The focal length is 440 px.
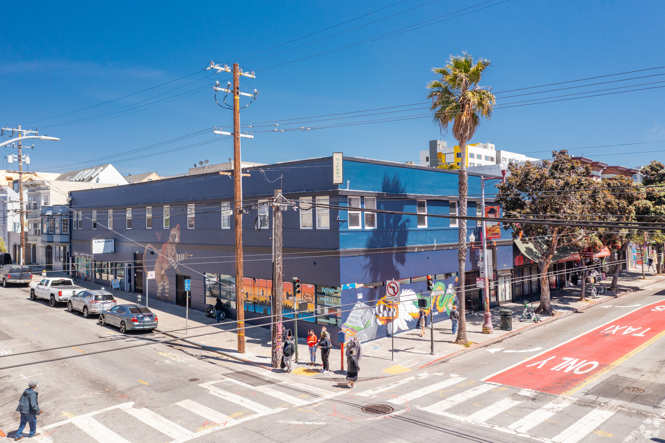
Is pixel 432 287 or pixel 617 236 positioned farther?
pixel 617 236

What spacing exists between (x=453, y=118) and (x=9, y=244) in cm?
6288

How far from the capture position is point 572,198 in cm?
2572

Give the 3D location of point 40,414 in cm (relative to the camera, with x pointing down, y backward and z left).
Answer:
(554, -1260, 840)

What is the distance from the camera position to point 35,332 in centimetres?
2286

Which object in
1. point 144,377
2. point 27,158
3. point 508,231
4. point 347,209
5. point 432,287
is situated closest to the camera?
point 144,377

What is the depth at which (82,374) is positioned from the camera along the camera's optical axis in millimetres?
16656

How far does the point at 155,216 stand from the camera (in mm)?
33375

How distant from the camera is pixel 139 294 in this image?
35.4 m

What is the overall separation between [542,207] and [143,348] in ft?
77.4

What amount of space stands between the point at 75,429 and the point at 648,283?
4873cm

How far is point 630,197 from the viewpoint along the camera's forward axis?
3369 centimetres

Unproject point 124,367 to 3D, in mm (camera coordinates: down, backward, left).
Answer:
(5894, -17703, 8399)

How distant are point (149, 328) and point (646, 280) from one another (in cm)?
4719

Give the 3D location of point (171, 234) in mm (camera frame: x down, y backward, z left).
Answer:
(976, -31766, 11635)

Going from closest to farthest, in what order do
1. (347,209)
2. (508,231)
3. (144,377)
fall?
(144,377) → (347,209) → (508,231)

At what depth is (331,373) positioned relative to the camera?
17656 millimetres

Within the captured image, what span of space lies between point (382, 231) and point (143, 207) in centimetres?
2113

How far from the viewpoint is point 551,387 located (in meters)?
15.2

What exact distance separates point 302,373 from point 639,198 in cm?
3254

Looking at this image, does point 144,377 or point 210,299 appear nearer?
point 144,377

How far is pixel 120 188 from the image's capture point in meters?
37.1

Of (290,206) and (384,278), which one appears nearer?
(290,206)
